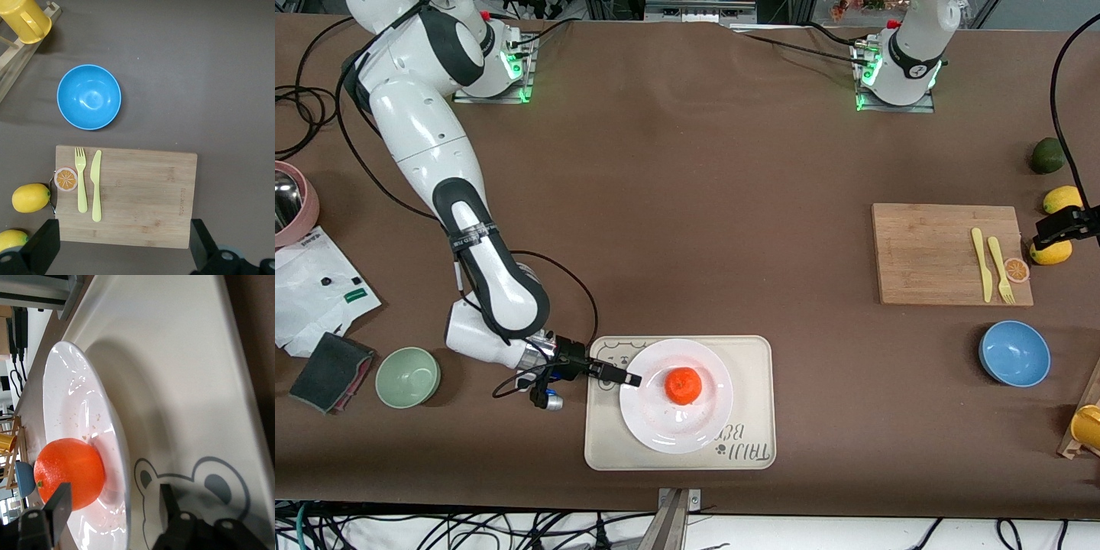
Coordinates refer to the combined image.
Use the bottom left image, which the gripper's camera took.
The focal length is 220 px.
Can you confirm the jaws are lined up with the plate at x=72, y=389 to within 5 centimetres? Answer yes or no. no
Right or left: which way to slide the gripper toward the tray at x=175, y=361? Compared with the jaws, the tray at x=175, y=361 is off to the right.
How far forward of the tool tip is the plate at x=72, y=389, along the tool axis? The remaining forward travel before the fingers are even with the plate at x=72, y=389 is 4 inches.
